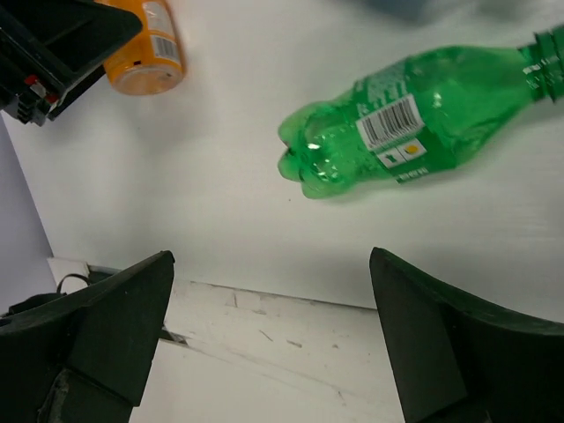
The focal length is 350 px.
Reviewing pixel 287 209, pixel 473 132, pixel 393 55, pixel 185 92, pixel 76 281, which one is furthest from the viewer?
pixel 76 281

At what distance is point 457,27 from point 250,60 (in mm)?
154

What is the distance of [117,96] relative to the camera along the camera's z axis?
15.89 inches

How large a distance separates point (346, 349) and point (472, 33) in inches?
10.09

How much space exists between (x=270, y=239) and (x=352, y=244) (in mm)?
83

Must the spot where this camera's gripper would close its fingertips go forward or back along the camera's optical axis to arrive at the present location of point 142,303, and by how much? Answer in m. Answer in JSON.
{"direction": "back", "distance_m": 0.031}

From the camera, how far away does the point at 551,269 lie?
20.3 cm

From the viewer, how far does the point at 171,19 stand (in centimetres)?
32.0

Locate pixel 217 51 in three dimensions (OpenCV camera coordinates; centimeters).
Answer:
(-5.8, -14.1, 30.0)

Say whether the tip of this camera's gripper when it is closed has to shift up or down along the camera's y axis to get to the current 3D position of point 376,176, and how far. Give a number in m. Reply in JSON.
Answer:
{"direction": "up", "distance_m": 0.041}

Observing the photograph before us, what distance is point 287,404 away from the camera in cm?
39.1

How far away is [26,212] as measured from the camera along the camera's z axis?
691 mm

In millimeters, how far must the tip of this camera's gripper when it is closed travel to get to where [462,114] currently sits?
112

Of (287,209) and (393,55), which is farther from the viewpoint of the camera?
(287,209)

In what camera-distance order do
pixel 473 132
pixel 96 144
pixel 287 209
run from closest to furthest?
1. pixel 473 132
2. pixel 287 209
3. pixel 96 144

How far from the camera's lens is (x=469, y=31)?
0.633ft

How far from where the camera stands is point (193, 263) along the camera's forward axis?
413mm

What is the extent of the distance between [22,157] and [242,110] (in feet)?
1.82

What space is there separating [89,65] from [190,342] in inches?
14.44

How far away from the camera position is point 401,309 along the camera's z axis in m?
0.11

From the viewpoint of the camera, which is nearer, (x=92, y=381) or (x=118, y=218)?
(x=92, y=381)

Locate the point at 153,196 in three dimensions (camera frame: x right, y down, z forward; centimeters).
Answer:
(-15.7, -2.2, 42.0)

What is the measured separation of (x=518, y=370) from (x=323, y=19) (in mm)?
242

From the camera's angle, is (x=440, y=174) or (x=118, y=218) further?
(x=118, y=218)

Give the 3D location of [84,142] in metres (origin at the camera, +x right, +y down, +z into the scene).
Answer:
(-0.278, -0.100, 0.481)

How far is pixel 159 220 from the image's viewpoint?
1.405 ft

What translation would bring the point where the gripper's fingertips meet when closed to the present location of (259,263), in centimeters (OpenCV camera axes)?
(-1.9, 2.9, 19.7)
